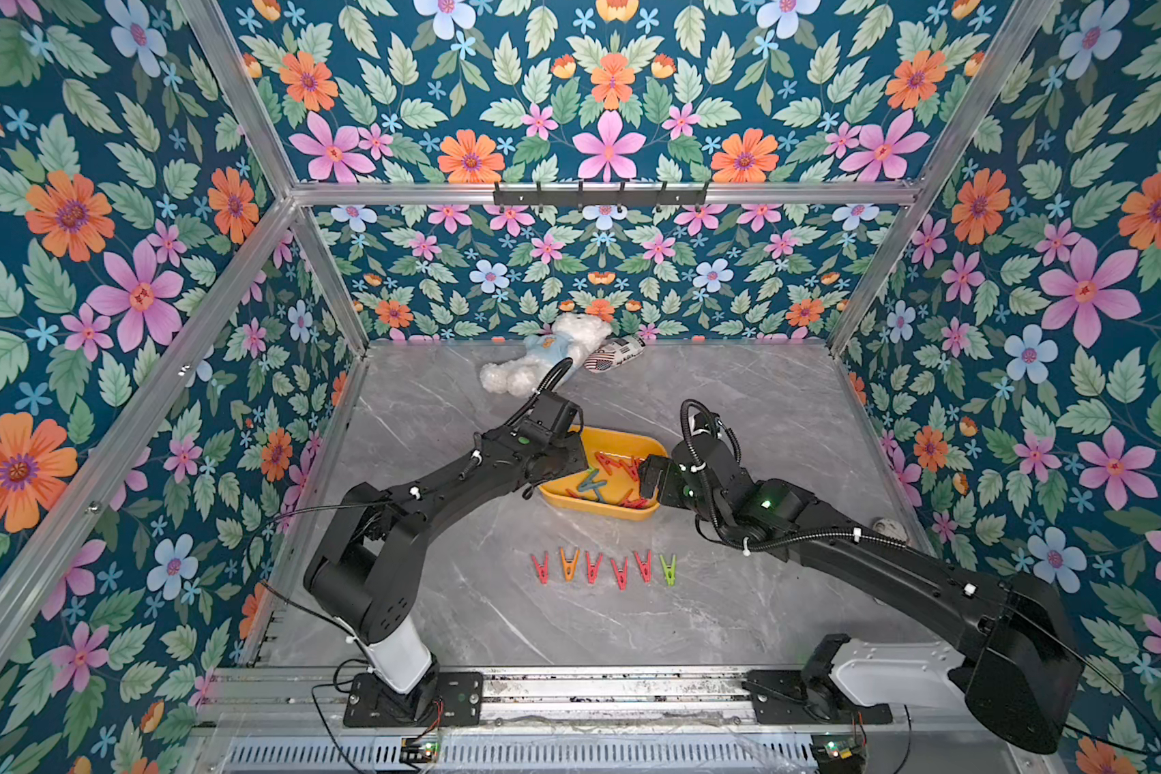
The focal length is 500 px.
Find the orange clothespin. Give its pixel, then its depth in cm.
(569, 567), 87.2 cm
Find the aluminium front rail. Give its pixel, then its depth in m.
(260, 700), 0.765 m
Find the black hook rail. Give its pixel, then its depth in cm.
(539, 198), 95.0 cm
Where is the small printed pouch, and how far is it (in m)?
(617, 349), 1.164 m
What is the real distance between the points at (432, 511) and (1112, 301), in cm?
86.3
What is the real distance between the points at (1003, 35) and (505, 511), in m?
1.112
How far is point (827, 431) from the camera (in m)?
1.066
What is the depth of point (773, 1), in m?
0.725
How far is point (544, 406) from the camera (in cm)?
71.8
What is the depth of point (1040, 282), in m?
0.732
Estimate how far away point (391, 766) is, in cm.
71.1
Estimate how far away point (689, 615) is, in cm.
83.5
